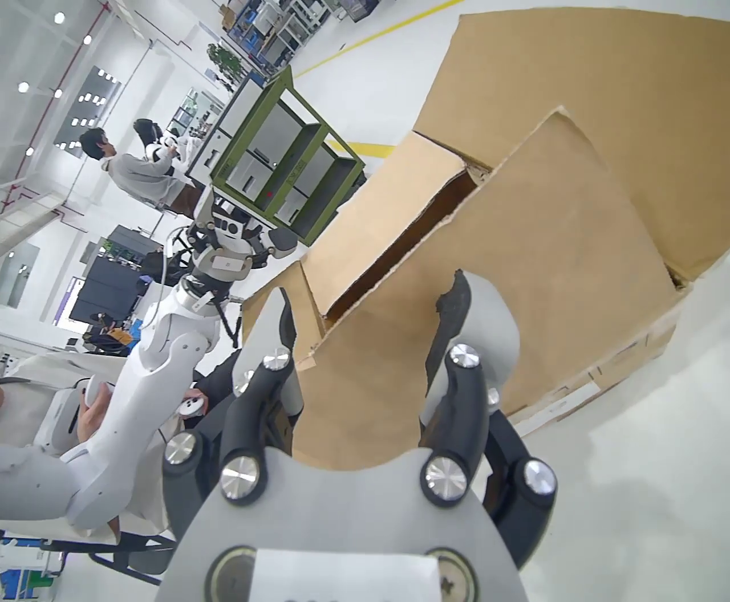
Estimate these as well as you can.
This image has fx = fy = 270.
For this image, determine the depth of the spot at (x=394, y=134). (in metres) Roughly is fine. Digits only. 1.7
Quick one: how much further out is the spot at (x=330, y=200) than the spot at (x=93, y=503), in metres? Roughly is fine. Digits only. 1.3
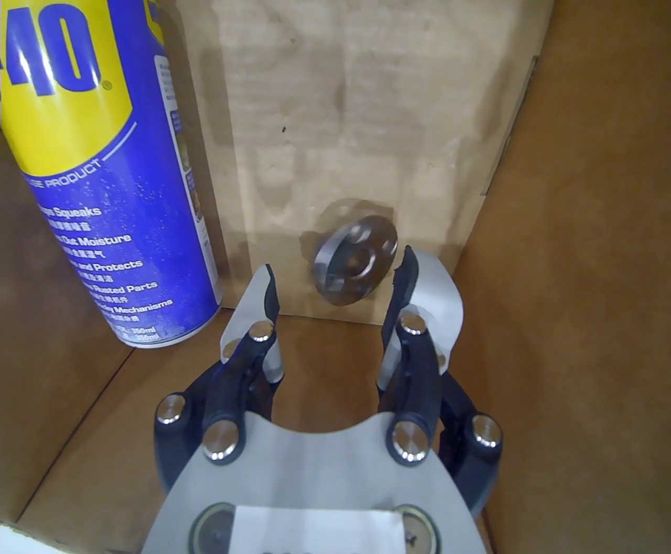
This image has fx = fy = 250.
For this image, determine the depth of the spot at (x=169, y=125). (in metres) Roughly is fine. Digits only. 0.1
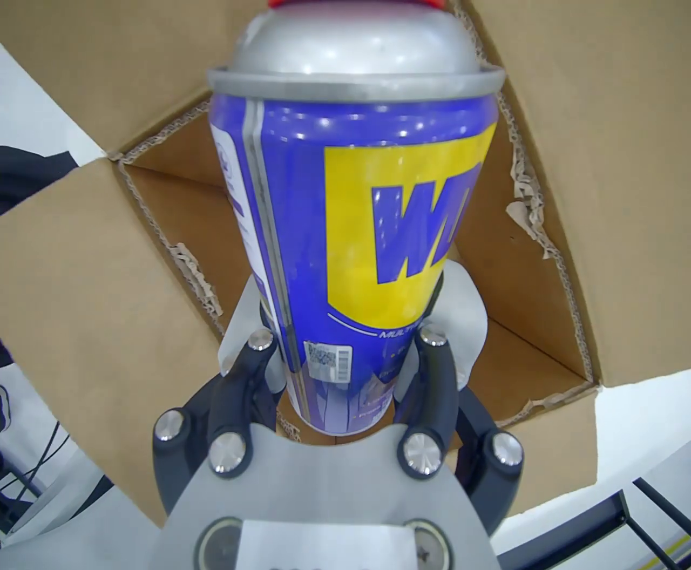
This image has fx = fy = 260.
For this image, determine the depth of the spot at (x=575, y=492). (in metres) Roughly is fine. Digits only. 0.4
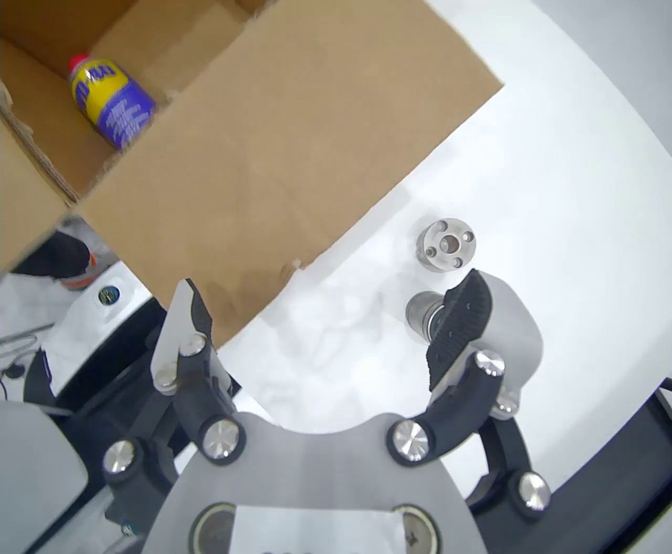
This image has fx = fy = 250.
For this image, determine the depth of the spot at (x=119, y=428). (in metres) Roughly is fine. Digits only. 0.6
